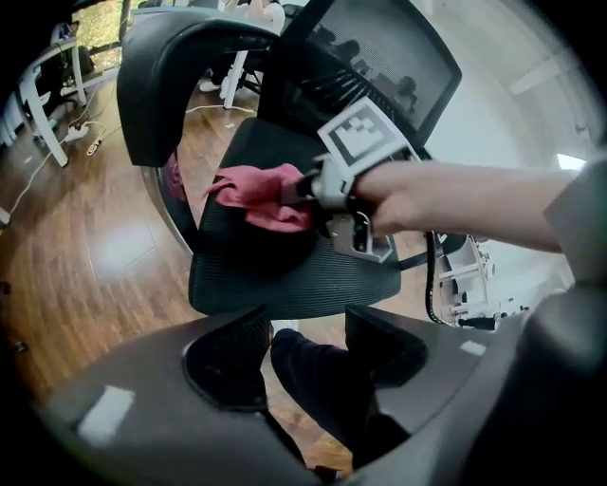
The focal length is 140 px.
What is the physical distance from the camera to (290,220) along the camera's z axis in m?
0.210

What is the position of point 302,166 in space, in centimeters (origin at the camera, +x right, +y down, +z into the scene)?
(-0.8, -16.3, 29.8)

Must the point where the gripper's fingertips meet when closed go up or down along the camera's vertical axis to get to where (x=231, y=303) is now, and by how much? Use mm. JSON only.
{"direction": "down", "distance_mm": 26}

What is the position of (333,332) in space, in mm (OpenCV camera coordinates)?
(149, 500, 681)

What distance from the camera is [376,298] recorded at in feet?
0.914

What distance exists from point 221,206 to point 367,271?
0.299 m

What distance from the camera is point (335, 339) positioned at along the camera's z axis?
2.204ft

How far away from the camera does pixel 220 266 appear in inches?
6.52

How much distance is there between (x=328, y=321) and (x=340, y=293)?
0.574 metres

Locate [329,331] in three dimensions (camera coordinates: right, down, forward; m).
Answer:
(0.127, 0.488, 0.676)

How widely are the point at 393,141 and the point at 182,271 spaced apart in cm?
68.7

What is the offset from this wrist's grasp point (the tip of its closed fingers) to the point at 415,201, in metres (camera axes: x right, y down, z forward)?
(0.082, -0.084, -0.012)

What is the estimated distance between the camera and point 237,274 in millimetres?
173

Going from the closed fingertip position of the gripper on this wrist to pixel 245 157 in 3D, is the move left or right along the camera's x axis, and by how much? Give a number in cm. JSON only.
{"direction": "left", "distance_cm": 12.0}

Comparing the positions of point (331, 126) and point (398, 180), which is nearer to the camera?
point (398, 180)

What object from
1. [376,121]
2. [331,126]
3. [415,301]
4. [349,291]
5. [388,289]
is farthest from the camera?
[415,301]

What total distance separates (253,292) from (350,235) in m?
0.141

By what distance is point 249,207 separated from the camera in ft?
0.649

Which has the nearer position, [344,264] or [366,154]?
[366,154]

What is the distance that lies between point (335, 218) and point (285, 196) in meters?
0.088

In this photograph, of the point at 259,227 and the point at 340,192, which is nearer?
the point at 340,192

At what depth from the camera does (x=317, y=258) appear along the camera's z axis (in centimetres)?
24.0

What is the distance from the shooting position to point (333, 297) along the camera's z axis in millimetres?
231

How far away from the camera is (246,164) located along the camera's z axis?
0.753 feet

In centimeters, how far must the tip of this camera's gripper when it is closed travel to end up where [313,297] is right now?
11.0

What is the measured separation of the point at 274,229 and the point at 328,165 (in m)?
0.116

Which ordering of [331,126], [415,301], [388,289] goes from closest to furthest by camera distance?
[331,126] < [388,289] < [415,301]
